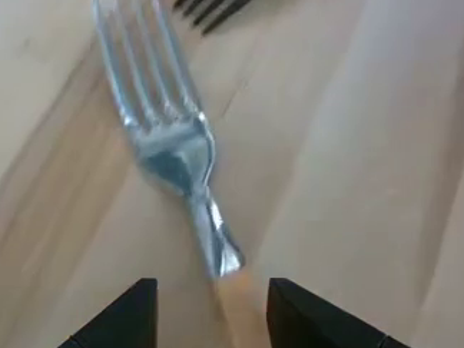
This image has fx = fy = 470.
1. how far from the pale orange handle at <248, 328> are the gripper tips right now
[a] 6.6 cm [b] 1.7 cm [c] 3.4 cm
b
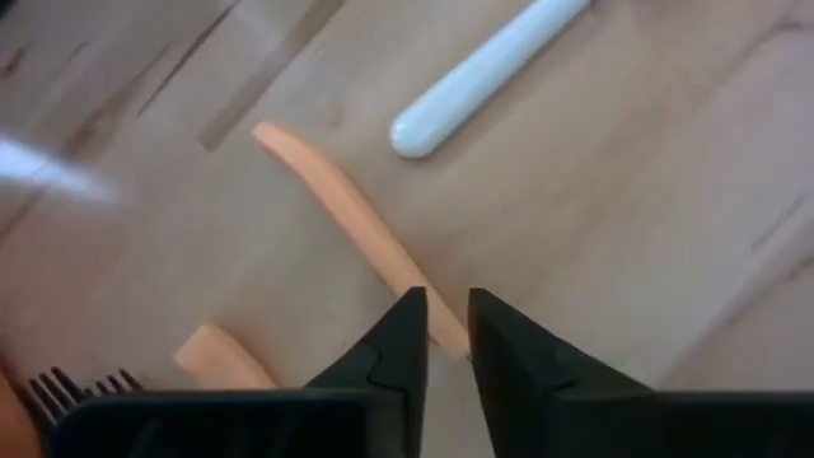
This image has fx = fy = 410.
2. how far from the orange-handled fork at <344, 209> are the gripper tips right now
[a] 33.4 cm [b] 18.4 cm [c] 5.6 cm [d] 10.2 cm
c
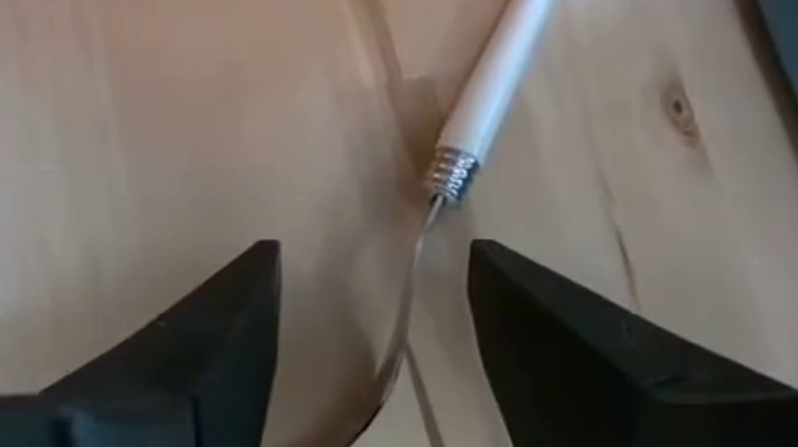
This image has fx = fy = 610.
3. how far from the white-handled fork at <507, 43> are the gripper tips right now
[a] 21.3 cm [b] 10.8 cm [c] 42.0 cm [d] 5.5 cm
d
